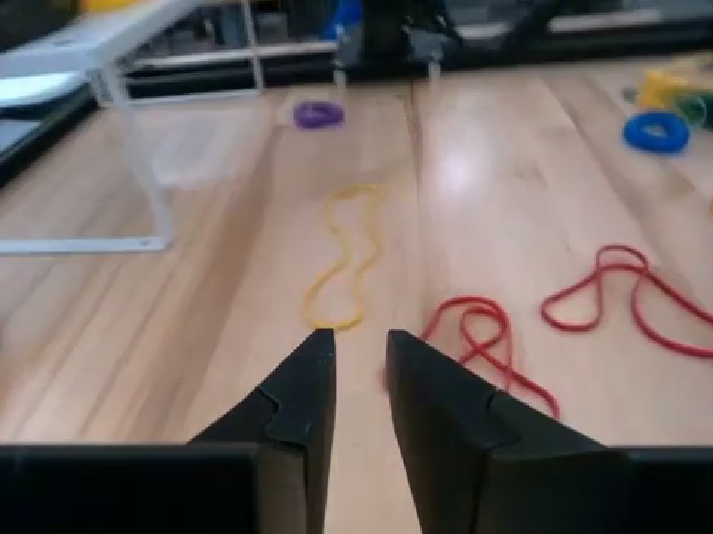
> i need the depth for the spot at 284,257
31.4 cm
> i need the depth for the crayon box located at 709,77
42.0 cm
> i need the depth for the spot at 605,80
50.9 cm
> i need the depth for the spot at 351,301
27.7 cm
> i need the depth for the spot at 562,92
49.5 cm
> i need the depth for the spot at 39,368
25.2 cm
